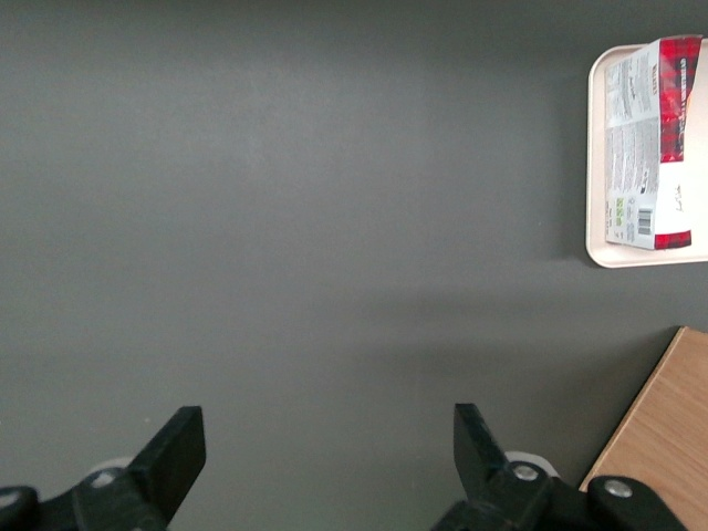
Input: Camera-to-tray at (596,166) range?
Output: 53.7 cm.
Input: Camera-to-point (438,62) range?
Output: 52.0 cm.
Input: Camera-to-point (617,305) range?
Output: 56.9 cm.
